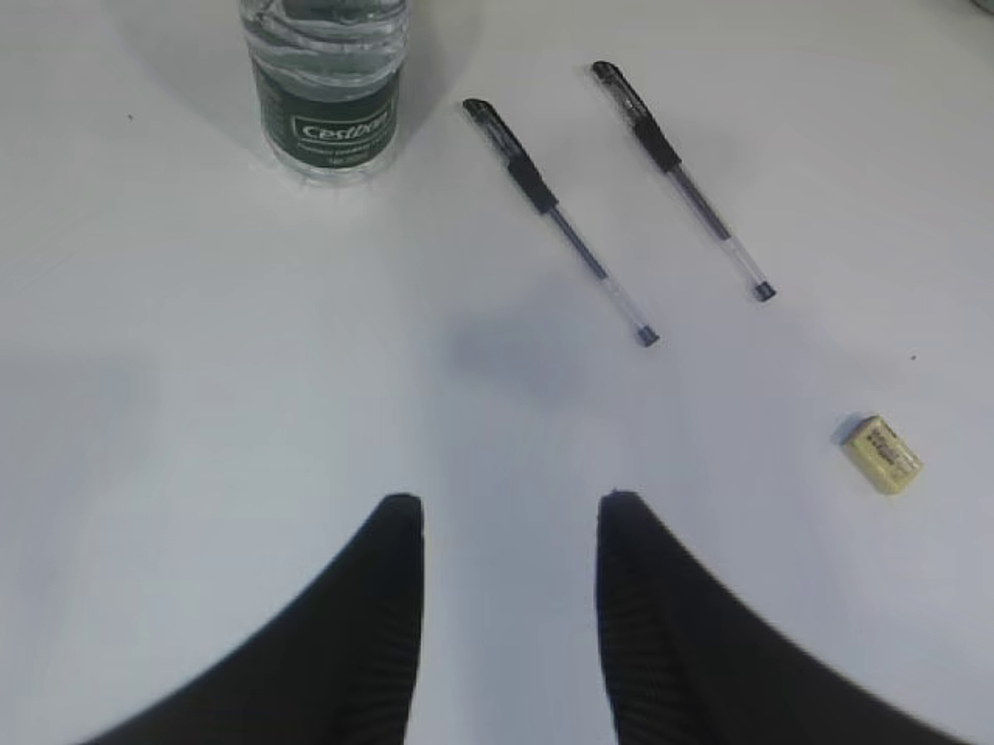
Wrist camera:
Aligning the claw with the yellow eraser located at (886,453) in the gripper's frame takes 18.2 centimeters right and 10.7 centimeters down.
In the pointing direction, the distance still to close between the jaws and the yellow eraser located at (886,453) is 22.6 centimeters.
